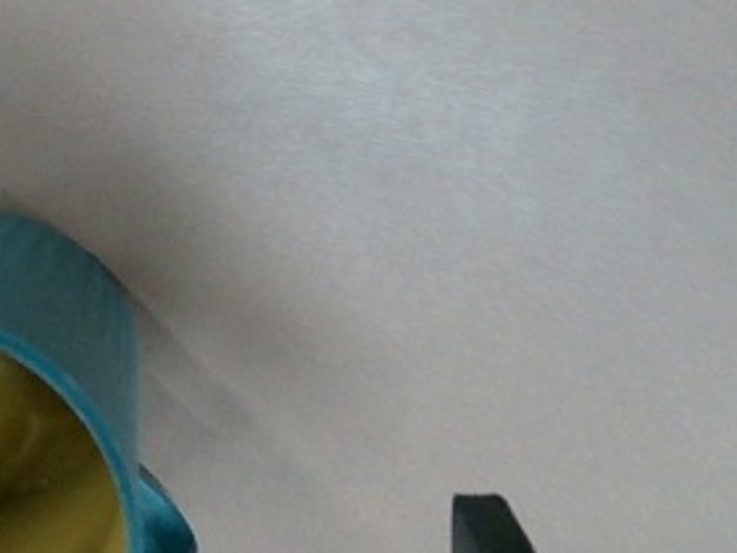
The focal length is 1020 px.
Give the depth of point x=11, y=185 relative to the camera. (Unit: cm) 23.7cm
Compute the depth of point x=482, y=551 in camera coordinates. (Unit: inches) 5.5in
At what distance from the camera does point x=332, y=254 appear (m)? 0.255m
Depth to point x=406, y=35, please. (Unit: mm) 246mm
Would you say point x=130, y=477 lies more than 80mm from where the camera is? Yes
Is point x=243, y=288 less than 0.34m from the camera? Yes
